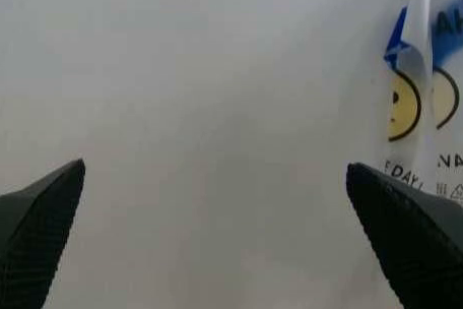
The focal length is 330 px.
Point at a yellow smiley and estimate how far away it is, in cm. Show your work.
Pixel: (405, 111)
Opposite edges: (392, 105), (421, 108)
Size in the image = sqrt((421 - 392)^2 + (108 - 105)^2) = 29 px
Actual size: about 4.2 cm
Depth = focal length * actual size / size in the image = 330 * 4.2 / 29 = 47.8 cm
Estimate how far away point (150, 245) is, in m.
0.561
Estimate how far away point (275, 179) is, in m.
0.523
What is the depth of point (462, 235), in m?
0.081
